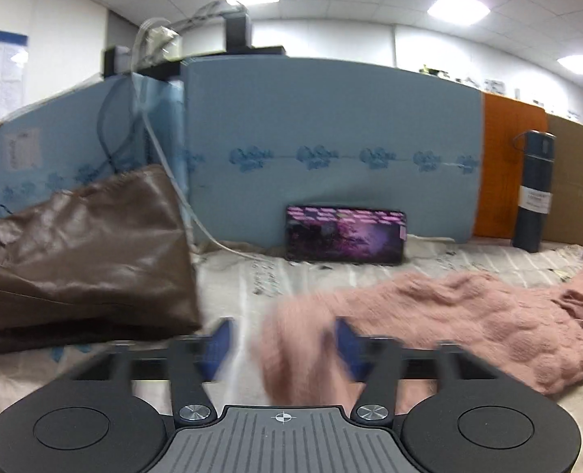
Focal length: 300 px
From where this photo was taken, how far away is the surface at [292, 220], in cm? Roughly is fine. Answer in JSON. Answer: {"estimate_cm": 39}
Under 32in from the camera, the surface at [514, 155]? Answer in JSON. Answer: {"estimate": true}
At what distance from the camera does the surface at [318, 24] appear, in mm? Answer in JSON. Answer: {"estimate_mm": 3224}
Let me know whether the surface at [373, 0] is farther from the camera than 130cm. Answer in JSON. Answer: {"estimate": true}
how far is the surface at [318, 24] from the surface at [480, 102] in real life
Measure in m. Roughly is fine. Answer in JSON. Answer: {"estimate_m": 3.79}
